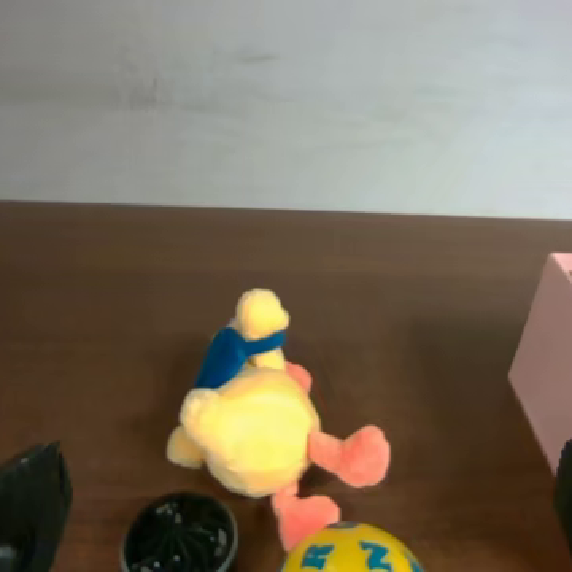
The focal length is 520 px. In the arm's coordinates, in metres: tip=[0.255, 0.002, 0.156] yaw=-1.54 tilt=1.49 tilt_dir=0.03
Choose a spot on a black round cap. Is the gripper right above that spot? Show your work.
Black round cap: pixel (180, 534)
Spot straight below the gripper: below the image
Error right in the image ~ -0.053 m
Error up in the image ~ 0.078 m
Image right, in the arm's axes = (cos(yaw), sin(yaw)) = (cos(-1.54), sin(-1.54)) = (0.031, -1.000)
Image up, in the arm's axes = (-sin(yaw), cos(yaw)) = (1.000, 0.031)
Move = error right * image right + error up * image up = -0.053 * (0.031, -1.000) + 0.078 * (1.000, 0.031) = (0.076, 0.055) m
Goal = tip + move = (0.255, 0.002) + (0.076, 0.055) = (0.331, 0.057) m
Length of the move = sqrt(0.076**2 + 0.055**2) = 0.094 m
Lined up (within 0.02 m)? 0.094 >= 0.02, so no
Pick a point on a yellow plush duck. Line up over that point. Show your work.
Yellow plush duck: pixel (255, 429)
Spot straight below the gripper: below the image
Error right in the image ~ -0.023 m
Error up in the image ~ 0.120 m
Image right, in the arm's axes = (cos(yaw), sin(yaw)) = (cos(-1.54), sin(-1.54)) = (0.031, -1.000)
Image up, in the arm's axes = (-sin(yaw), cos(yaw)) = (1.000, 0.031)
Move = error right * image right + error up * image up = -0.023 * (0.031, -1.000) + 0.120 * (1.000, 0.031) = (0.119, 0.027) m
Goal = tip + move = (0.255, 0.002) + (0.119, 0.027) = (0.374, 0.029) m
Length of the move = sqrt(0.119**2 + 0.027**2) = 0.122 m
Lined up before moving (within 0.02 m)? 0.122 >= 0.02, so no
